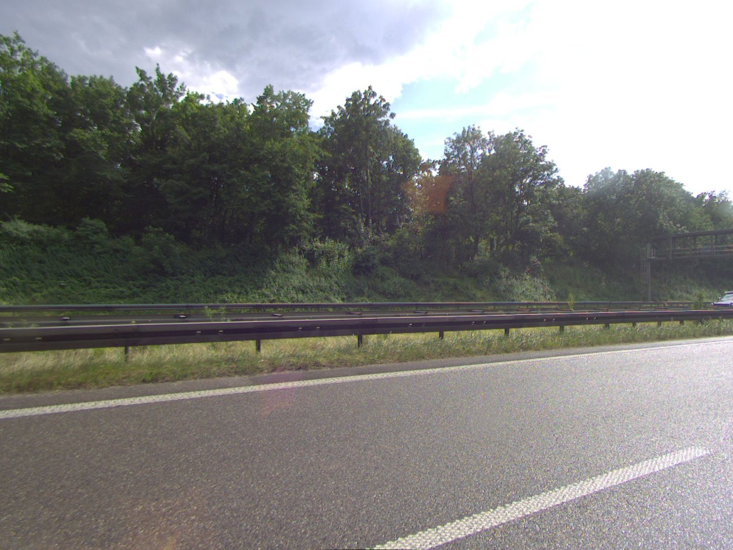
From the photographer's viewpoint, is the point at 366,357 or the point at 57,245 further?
the point at 57,245

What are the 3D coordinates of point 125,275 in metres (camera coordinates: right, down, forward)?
(-15.56, 0.02, 29.45)

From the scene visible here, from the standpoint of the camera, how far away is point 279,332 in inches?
300

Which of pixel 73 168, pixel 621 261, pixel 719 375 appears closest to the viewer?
pixel 719 375

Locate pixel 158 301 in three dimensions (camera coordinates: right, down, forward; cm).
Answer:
(-1157, 141, 2529)

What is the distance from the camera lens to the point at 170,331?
6.81 meters

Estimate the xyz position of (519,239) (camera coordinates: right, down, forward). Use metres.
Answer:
(17.92, -4.02, 52.60)

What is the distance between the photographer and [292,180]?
33.9 meters

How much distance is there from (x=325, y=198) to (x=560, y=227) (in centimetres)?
3111

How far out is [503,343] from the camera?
9.55 metres

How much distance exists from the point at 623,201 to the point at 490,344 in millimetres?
54801

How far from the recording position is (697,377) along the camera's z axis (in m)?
7.13

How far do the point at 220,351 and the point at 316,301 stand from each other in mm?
22228

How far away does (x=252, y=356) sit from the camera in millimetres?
7218

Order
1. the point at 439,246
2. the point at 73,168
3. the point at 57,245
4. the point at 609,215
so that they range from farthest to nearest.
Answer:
1. the point at 609,215
2. the point at 439,246
3. the point at 73,168
4. the point at 57,245

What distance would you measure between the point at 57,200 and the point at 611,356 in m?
44.5

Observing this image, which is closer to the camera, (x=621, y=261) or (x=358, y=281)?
(x=358, y=281)

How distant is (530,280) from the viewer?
1885 inches

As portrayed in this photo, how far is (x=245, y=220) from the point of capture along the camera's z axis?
48746mm

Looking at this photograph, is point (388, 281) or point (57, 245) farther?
point (388, 281)

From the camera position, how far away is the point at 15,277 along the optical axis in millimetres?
25975

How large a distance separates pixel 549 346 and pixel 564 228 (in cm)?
5507

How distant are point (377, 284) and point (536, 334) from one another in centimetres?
2735
